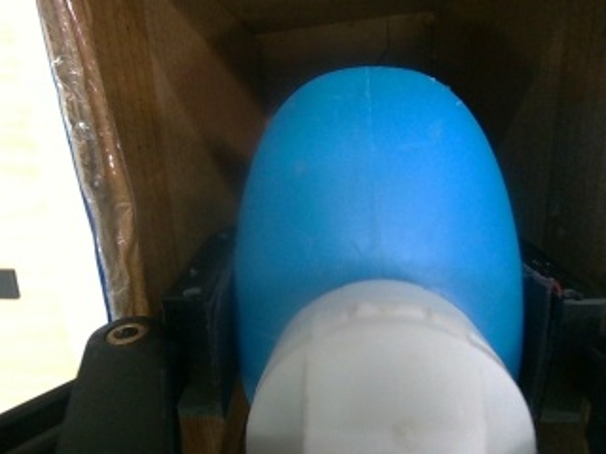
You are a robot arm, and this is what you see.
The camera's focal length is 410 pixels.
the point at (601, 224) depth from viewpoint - 7.6 centimeters
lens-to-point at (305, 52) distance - 21.5 centimeters
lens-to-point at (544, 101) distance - 9.6 centimeters
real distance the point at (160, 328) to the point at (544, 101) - 9.8 centimeters
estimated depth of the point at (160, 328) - 6.9 centimeters
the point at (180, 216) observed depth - 8.6 centimeters
